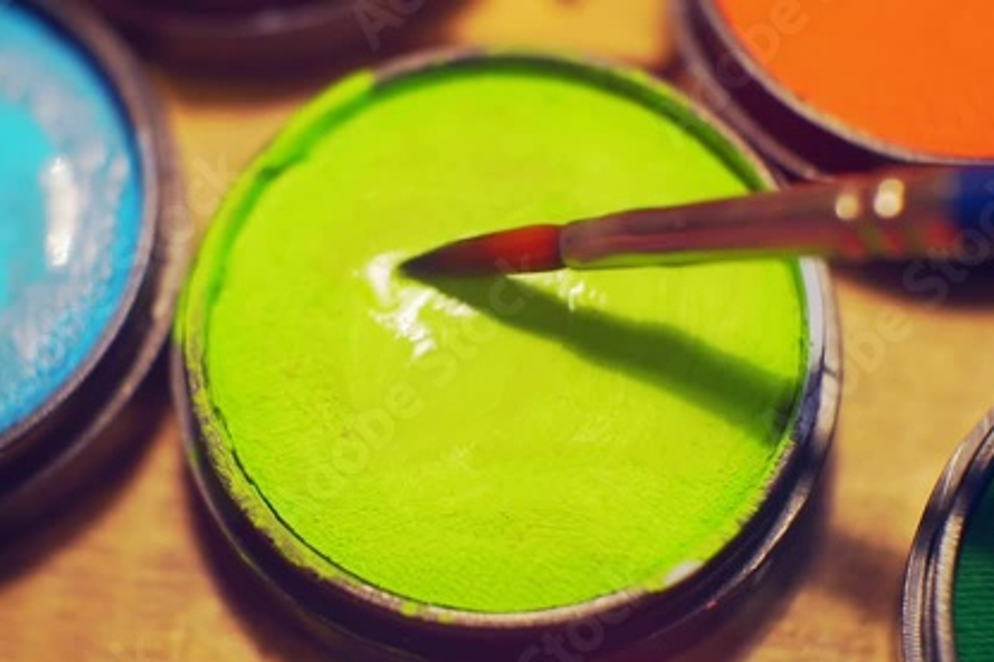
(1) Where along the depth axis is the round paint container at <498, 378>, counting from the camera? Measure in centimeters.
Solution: 17.2cm
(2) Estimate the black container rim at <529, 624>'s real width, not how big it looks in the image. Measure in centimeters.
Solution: 5.1cm
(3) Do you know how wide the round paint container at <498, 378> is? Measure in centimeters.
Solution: 5.6cm
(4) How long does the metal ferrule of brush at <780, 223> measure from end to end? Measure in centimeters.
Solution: 2.8cm
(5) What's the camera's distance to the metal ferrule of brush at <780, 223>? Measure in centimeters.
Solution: 14.5cm
